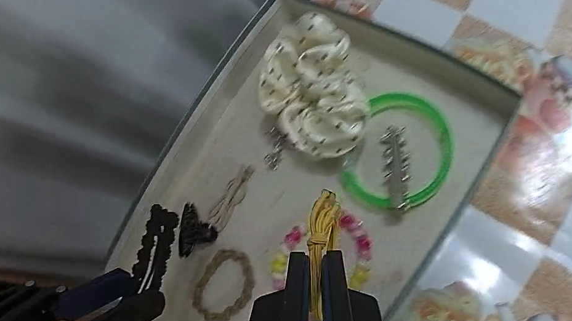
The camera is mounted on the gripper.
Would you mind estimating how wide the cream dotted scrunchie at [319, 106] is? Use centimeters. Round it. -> around 6 cm
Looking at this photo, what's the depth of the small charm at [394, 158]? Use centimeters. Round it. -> around 25 cm
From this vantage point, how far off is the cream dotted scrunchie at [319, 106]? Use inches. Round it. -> around 10 in
